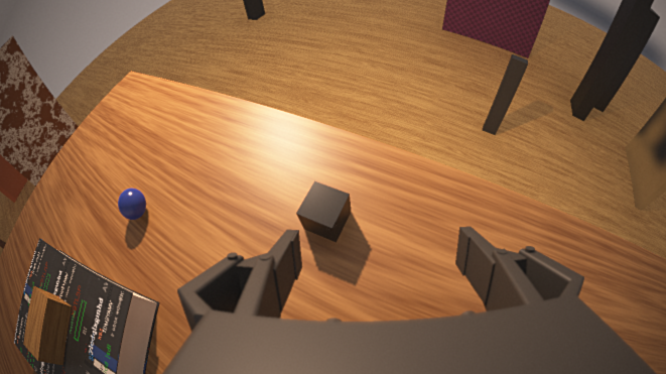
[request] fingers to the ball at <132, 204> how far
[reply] 22.1 centimeters
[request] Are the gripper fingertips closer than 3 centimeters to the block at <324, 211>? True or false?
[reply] False
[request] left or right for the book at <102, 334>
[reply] Left
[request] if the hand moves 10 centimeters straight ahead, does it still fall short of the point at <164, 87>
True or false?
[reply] True
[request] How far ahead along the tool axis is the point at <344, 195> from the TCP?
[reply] 5.0 centimeters
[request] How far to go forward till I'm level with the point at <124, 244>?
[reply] 4.5 centimeters
